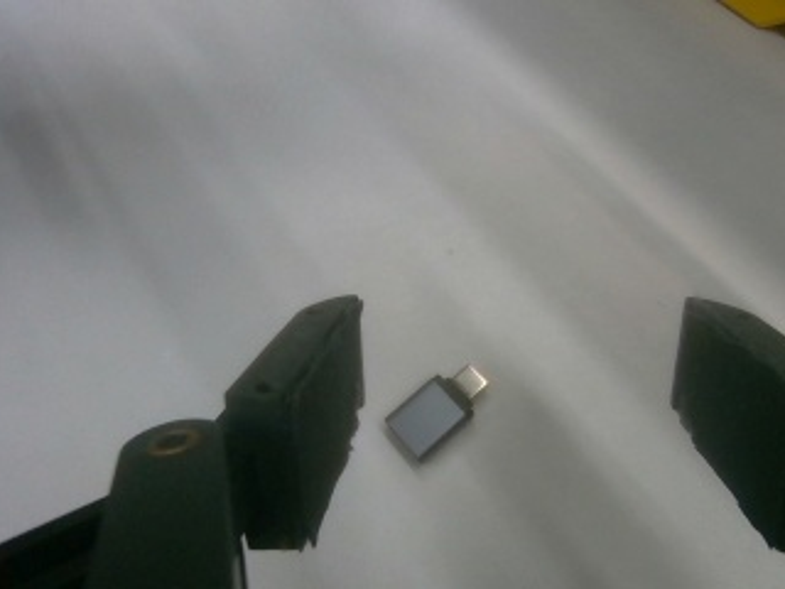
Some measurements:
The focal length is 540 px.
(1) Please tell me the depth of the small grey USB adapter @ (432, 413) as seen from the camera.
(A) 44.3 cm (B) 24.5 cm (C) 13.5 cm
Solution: C
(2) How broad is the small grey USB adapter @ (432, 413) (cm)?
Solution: 1.3 cm
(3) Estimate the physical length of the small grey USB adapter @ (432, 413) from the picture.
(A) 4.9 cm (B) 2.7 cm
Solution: B
